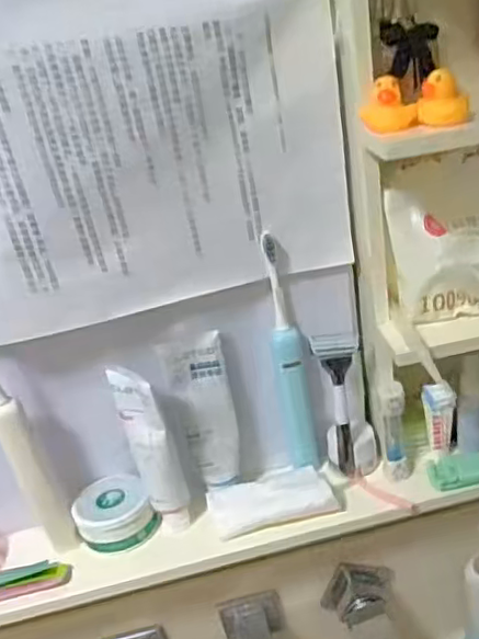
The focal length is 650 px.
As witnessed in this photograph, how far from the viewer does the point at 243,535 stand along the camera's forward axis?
0.55m

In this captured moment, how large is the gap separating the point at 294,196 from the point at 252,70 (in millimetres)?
91

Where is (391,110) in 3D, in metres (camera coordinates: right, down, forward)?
(0.101, -0.134, 0.438)

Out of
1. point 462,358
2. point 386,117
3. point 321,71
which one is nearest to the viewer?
point 386,117

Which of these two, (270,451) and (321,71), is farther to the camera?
(270,451)

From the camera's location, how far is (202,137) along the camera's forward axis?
498mm

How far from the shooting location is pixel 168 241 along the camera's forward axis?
52.0 centimetres

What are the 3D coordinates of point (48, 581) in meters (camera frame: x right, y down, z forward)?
(-0.162, 0.226, 0.564)

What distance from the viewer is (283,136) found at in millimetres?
507

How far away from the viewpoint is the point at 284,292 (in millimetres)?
555

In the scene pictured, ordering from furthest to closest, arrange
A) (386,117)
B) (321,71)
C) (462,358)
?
(462,358)
(321,71)
(386,117)

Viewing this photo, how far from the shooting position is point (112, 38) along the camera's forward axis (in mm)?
464

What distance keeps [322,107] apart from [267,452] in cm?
30.3

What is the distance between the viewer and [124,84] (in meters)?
0.47

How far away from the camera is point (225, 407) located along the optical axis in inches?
22.52

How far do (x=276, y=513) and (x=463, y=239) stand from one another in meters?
0.28

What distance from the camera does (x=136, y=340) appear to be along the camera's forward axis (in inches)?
21.74

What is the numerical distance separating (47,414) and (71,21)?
0.30 m

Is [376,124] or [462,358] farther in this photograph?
[462,358]

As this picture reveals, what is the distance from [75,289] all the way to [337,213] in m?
0.21

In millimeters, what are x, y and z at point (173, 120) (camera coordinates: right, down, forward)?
(-42, -134, 488)

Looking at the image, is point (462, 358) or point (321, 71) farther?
point (462, 358)

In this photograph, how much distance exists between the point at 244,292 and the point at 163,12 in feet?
0.66
